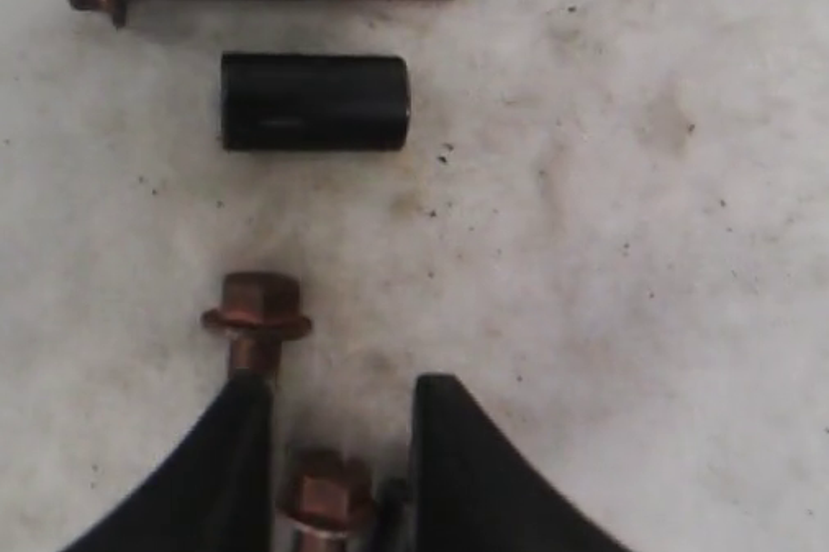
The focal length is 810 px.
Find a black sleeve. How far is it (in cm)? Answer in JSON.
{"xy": [315, 99], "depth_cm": 14.3}
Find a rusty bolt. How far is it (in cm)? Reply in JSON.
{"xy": [325, 497], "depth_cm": 14.6}
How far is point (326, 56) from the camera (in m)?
0.148
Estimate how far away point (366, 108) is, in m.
0.144
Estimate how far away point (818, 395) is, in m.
0.170
